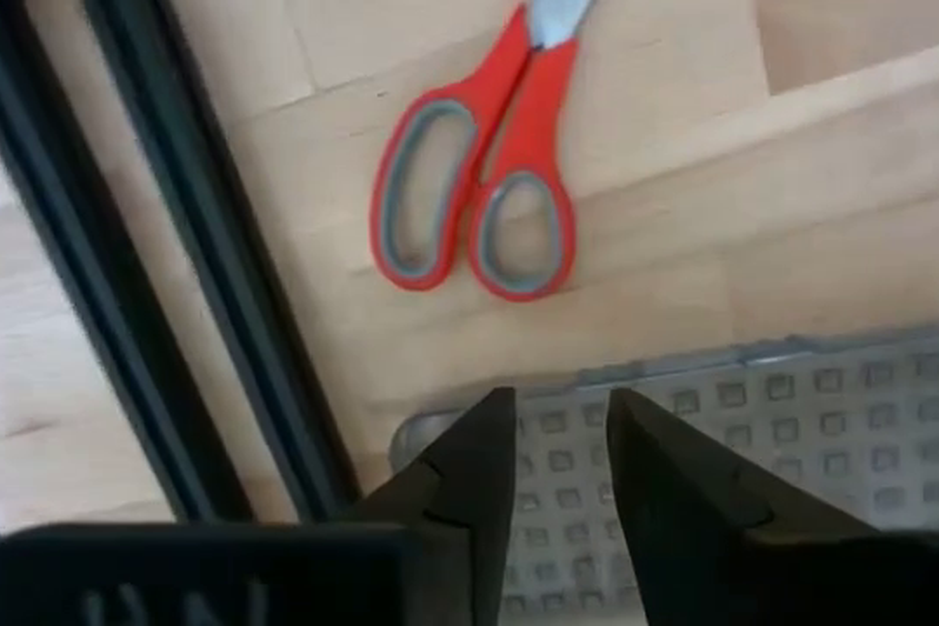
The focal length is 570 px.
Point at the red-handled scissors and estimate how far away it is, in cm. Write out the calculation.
Location: (524, 75)
Edge pixels: (389, 141), (556, 151)
Size in the image = √((556 − 389)² + (151 − 141)²) = 167 px
Physical size ≈ 5.7 cm
Distance = focal length × physical size / size in the image = 570 × 5.7 / 167 = 19.5 cm
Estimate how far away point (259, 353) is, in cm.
21.3
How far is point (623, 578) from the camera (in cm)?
23.6
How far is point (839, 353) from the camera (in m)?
0.191
